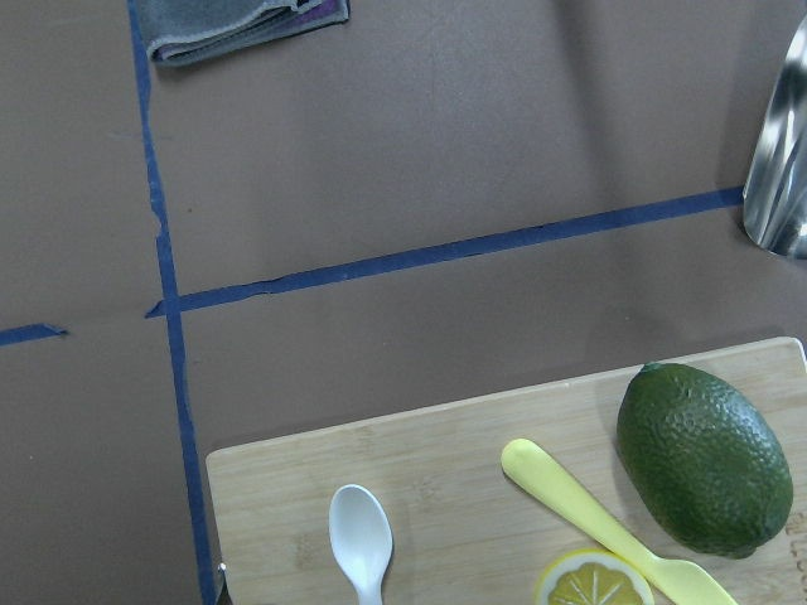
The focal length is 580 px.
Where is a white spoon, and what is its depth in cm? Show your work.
Location: (357, 519)
Endpoints: (332, 544), (391, 544)
Span in pixels = 391 - 332 = 59 px
Physical span ≈ 3.3 cm
Depth = focal length · physical span / span in pixels = 580 · 3.3 / 59 = 32.4 cm
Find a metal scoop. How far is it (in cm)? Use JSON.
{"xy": [774, 194], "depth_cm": 30.6}
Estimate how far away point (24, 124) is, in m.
0.392
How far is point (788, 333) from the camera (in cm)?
31.3
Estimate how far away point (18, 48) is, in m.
0.397
